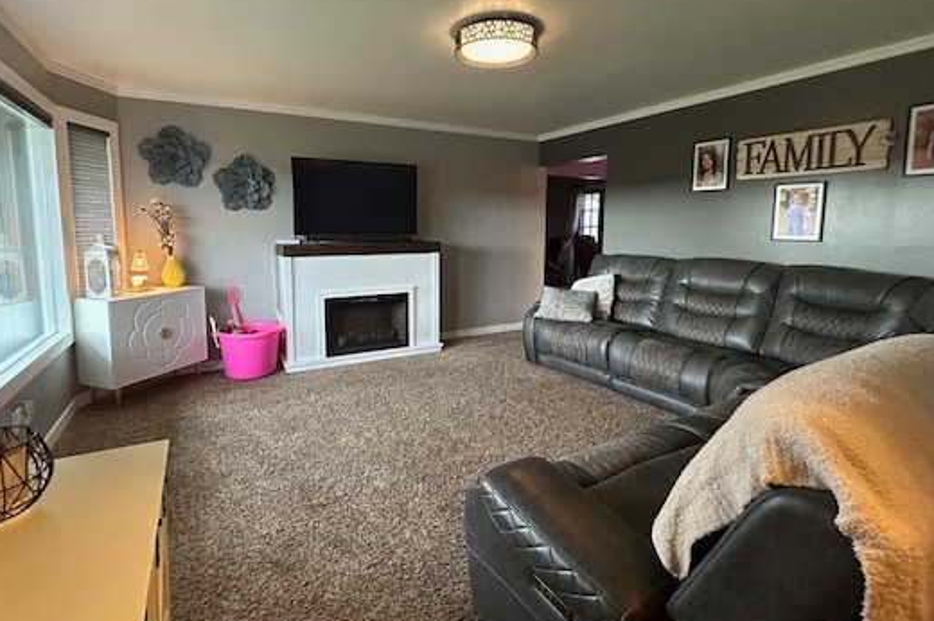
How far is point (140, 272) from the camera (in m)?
3.500
